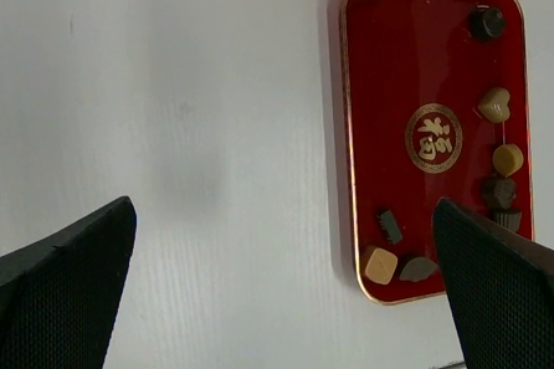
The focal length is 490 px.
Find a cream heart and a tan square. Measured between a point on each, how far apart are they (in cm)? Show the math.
Cream heart: pixel (494, 104), depth ≈ 39.7 cm
Tan square: pixel (381, 262), depth ≈ 35.9 cm
Difference in the image plane ≈ 15.6 cm
Depth difference = 39.7 − 35.9 = 3.8 cm
Distance = √(difference in the image plane² + depth difference²) = √(15.6² + 3.8²) = 16.1 cm
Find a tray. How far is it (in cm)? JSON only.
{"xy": [394, 76], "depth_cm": 37.5}
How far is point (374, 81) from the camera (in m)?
0.368
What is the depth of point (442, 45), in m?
0.391
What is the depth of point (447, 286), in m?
0.137
